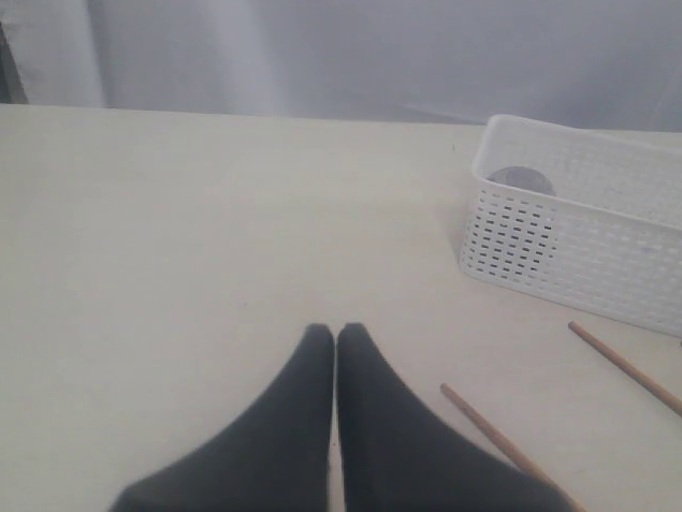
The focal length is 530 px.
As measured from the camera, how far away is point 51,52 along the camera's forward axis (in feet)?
1.987

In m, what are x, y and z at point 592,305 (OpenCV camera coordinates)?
(0.171, 0.033, 0.364)

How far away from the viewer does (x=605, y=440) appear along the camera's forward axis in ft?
0.951

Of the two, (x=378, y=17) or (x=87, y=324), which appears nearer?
(x=87, y=324)

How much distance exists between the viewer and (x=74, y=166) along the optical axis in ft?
1.499

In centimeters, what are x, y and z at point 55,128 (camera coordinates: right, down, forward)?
(-27.6, -12.4, 51.1)

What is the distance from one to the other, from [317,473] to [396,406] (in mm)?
21

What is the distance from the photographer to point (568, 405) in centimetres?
30.6

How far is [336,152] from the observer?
526 millimetres

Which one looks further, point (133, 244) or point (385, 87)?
point (385, 87)

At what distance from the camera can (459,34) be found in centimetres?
71.6

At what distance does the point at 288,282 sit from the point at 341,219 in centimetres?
9.1

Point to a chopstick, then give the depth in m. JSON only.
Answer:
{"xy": [503, 438], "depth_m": 0.284}

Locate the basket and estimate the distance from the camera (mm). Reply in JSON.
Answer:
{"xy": [578, 235], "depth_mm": 333}

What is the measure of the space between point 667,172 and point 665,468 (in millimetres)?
253

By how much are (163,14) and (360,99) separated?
0.280 m

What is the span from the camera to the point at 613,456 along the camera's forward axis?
0.927 ft

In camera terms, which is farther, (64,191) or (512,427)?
(64,191)

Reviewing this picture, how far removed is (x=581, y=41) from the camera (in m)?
0.735
